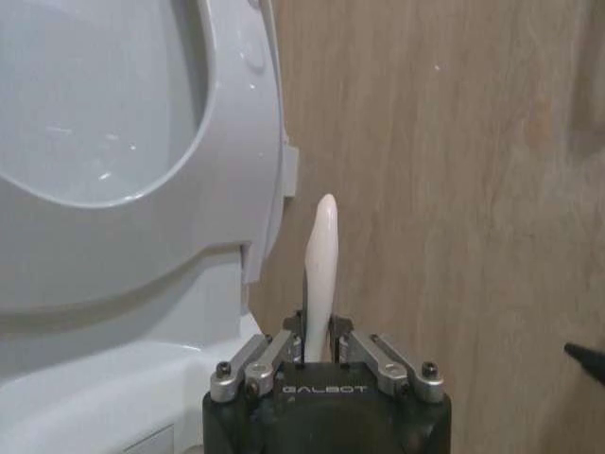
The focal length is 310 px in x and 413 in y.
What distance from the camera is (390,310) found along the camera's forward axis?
57.1 centimetres

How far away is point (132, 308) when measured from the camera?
0.274 metres

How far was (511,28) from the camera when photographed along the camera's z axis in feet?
1.495

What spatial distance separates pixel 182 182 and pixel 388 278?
0.415 metres

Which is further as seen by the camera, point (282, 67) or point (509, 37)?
point (282, 67)

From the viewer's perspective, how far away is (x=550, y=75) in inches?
16.83

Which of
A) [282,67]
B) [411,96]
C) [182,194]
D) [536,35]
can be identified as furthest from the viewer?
[282,67]

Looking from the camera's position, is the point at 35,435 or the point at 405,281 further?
the point at 405,281

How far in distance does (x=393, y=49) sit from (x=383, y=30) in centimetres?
3.8

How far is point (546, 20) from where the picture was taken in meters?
0.430

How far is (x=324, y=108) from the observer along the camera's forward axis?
2.192 ft

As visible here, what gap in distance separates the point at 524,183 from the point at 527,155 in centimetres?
3.0

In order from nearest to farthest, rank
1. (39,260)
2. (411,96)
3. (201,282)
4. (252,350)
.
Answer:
1. (252,350)
2. (39,260)
3. (201,282)
4. (411,96)

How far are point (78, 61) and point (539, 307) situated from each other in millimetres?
590

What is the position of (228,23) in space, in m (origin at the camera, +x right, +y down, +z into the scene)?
(-0.077, -0.160, 0.315)

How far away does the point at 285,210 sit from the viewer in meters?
0.748

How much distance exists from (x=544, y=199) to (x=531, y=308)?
119 millimetres

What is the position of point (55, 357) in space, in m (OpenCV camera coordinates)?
(-0.193, 0.074, 0.238)

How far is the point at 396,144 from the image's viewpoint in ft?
1.867

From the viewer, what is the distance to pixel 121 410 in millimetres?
247

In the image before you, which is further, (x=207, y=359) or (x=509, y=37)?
(x=509, y=37)

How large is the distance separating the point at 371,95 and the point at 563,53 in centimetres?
29.1

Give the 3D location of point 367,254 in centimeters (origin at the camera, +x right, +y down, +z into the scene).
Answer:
(12.5, 3.6, 60.7)
